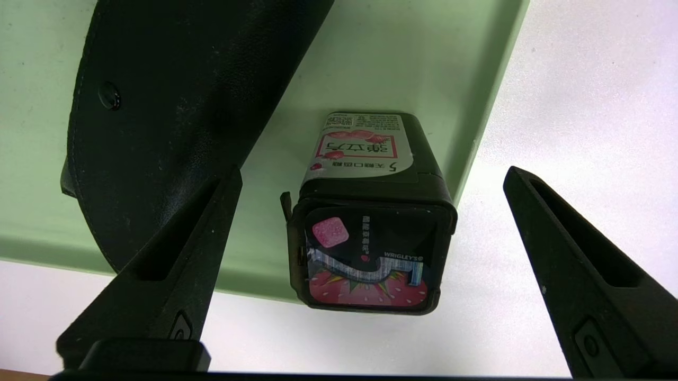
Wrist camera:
The depth of pixel (x=7, y=154) is 0.18m.
Looking at pixel (x=168, y=322) and pixel (x=379, y=120), the camera sits closer to pixel (x=168, y=322).
The estimated distance from pixel (x=379, y=120) to pixel (x=7, y=154) is 0.19m.
The range from the camera to pixel (x=477, y=93) is 0.15m.
The z-distance from the camera to pixel (x=574, y=316) is 0.08m.
The distance from the camera to pixel (x=282, y=124) is 0.16m.
